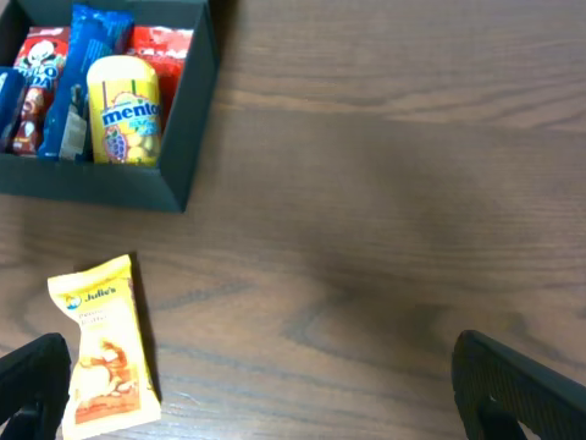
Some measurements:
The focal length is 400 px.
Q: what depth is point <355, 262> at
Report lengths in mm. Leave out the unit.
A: 339
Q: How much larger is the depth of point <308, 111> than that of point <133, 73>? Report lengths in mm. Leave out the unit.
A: 106
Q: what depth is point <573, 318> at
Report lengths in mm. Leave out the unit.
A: 326
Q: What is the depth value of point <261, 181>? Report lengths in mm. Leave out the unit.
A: 368
